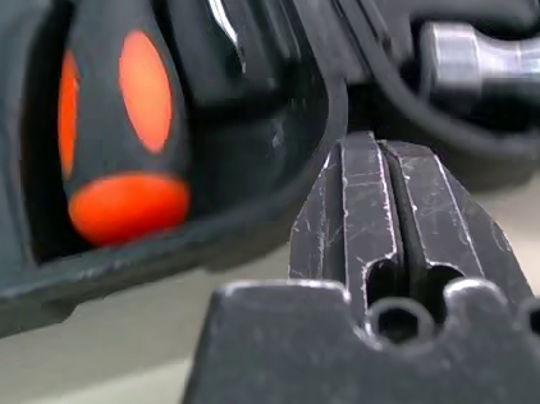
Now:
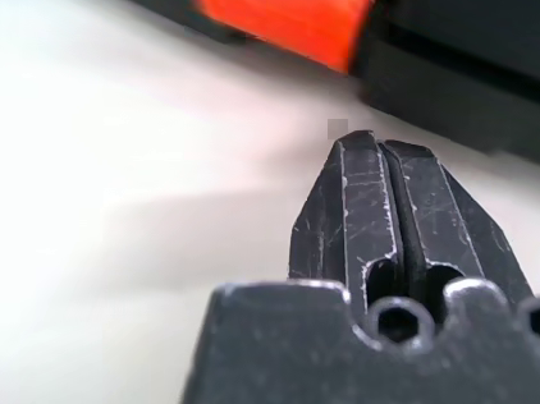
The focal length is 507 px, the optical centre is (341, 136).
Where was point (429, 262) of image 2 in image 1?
on the gripper
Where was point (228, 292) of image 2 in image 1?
on the gripper
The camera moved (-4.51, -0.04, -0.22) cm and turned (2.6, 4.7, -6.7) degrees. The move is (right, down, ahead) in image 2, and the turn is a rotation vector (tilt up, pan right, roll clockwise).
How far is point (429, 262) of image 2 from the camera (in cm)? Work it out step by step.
Match in image 1: it moves with the camera, so can't triangulate
Depth by eye ≈ 6.1 cm
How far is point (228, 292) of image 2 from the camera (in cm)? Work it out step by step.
Match in image 1: it moves with the camera, so can't triangulate
Depth by eye ≈ 5.2 cm
